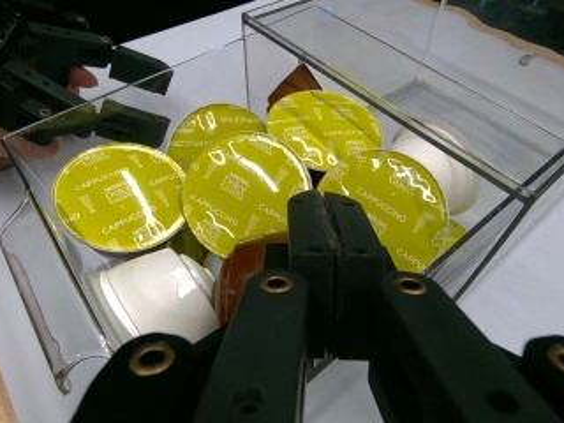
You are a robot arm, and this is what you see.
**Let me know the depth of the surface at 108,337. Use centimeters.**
11.1 centimetres

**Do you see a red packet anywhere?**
No

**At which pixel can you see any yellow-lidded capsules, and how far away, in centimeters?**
244,187, 15.5 centimetres

